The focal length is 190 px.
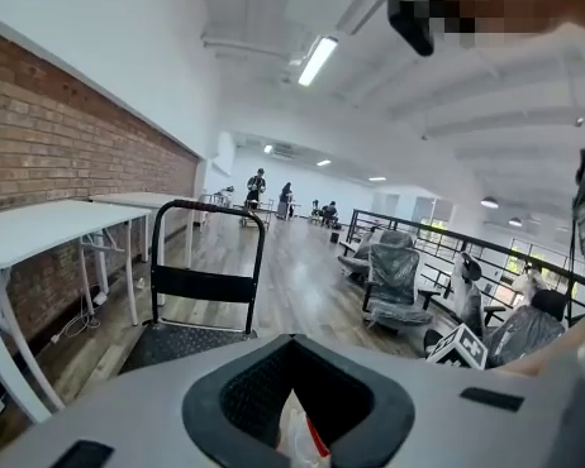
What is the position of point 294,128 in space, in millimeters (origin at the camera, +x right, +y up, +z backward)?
(48, 2211, -3743)

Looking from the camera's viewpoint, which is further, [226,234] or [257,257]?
[226,234]

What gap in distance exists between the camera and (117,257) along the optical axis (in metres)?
1.299

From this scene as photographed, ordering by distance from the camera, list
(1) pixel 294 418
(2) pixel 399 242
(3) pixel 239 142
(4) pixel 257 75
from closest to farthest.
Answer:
(1) pixel 294 418 < (2) pixel 399 242 < (4) pixel 257 75 < (3) pixel 239 142

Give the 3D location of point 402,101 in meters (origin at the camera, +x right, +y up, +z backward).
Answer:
(2.313, 2.815, -3.327)

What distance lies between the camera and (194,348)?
2.477 ft

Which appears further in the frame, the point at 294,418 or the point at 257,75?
the point at 257,75

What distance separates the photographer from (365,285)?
2.462 metres

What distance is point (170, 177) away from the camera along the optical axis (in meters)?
2.292

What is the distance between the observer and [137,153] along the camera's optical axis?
55.38 inches

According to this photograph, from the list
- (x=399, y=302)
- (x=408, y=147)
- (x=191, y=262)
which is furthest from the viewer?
(x=408, y=147)

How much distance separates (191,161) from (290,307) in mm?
3017

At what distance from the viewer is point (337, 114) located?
3803 millimetres

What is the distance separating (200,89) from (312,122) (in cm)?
232.8

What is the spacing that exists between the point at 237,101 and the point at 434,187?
5.169m

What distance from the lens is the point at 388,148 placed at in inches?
160.62

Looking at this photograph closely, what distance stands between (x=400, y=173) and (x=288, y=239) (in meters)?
3.137

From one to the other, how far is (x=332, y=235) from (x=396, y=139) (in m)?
2.866

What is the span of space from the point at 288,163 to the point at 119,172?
424.3 centimetres

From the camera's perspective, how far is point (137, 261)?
1669 mm

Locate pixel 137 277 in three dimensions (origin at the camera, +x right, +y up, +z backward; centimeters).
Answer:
(-140.6, -38.4, -142.0)

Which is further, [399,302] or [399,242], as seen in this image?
[399,242]

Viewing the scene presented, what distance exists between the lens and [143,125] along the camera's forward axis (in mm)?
1379
